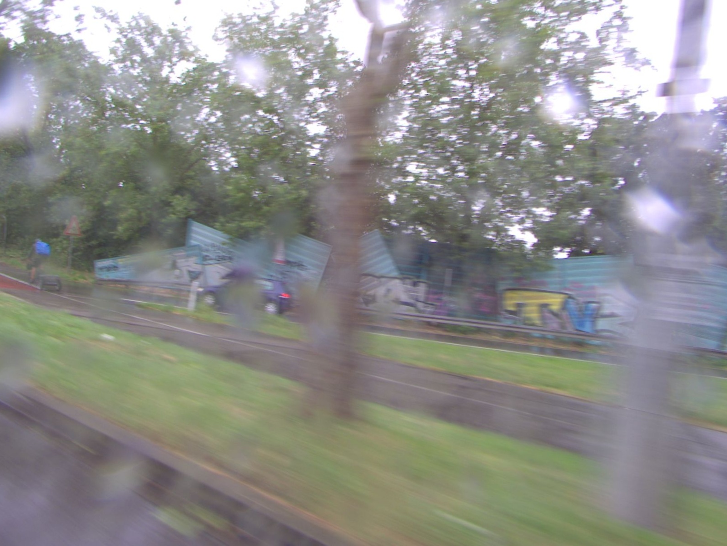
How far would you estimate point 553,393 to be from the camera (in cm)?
819

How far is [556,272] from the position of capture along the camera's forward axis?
22.4 m

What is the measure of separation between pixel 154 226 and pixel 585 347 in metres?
25.2

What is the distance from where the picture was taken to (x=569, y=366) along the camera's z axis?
508 inches

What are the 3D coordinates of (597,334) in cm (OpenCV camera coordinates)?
(1089, 274, 2106)

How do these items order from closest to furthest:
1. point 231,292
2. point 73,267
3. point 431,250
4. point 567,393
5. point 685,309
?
point 685,309, point 567,393, point 231,292, point 431,250, point 73,267

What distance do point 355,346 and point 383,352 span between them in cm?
689

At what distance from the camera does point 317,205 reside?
2438 centimetres

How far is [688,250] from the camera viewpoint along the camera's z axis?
9.75ft

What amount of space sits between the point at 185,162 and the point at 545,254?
22601 mm

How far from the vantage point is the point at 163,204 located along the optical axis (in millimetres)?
27119

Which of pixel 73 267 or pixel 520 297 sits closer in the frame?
pixel 520 297

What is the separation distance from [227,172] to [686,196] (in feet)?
82.4

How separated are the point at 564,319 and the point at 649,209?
68.9ft

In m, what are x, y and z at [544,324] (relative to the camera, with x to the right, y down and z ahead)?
(8.95, 2.47, 22.43)

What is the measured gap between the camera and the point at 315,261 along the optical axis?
2305 cm

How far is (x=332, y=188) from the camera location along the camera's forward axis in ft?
12.2

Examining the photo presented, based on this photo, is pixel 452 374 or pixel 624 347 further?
pixel 452 374

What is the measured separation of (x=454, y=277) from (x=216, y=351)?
16.2m

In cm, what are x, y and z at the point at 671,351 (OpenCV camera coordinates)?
(201, 49, 296)

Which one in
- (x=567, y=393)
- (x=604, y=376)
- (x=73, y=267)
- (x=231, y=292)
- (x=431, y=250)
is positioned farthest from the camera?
(x=73, y=267)

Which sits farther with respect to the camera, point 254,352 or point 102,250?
point 102,250

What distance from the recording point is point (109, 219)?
26752mm
